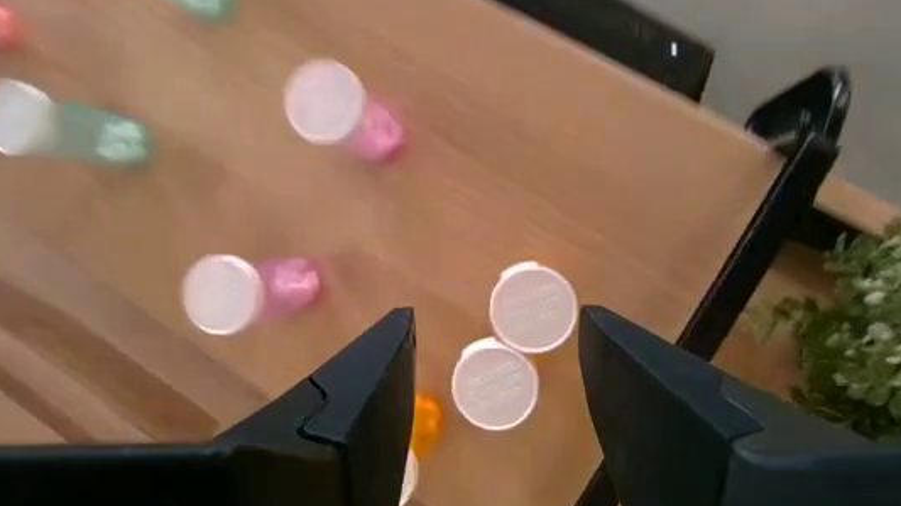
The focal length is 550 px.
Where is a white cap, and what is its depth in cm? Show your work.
Position in the image: (535, 302)
Endpoints: (514, 347), (552, 271)
Size in pixels = sqrt((552 - 514)**2 + (347 - 271)**2) = 85 px
Physical size ~ 2.6 cm
Depth = focal length * physical size / size in pixels = 550 * 2.6 / 85 = 16.8 cm
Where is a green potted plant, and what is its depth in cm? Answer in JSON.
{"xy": [891, 337], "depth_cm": 19.0}
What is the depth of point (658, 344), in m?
0.087
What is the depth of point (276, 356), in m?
0.246
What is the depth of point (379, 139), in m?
0.228
